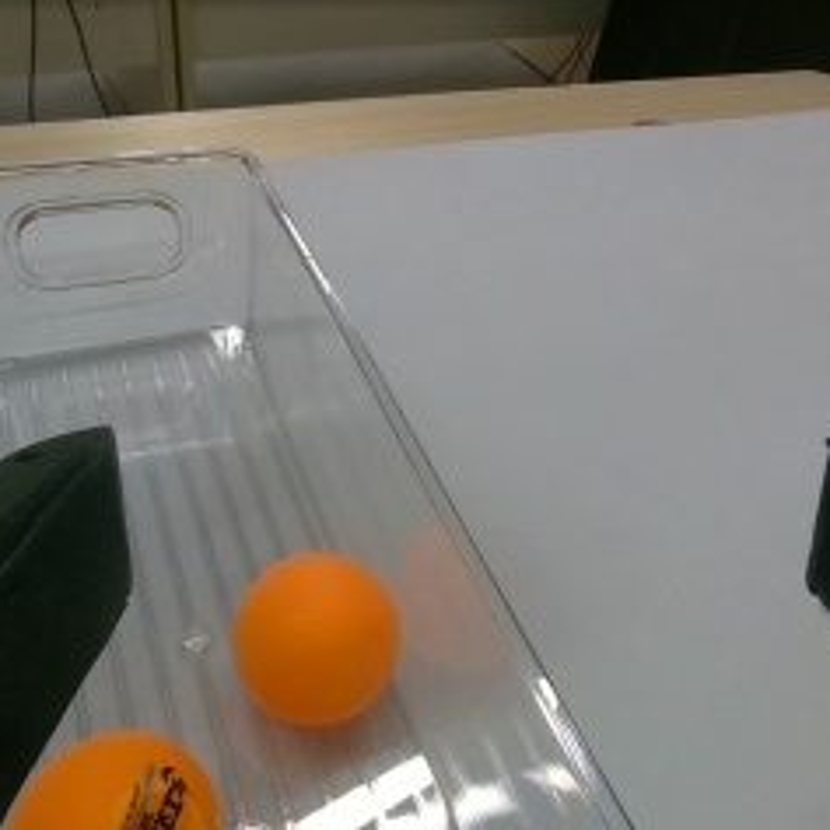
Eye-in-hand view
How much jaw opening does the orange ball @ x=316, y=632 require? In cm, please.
roughly 3.7 centimeters
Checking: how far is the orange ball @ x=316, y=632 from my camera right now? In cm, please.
16.9 centimeters, roughly.
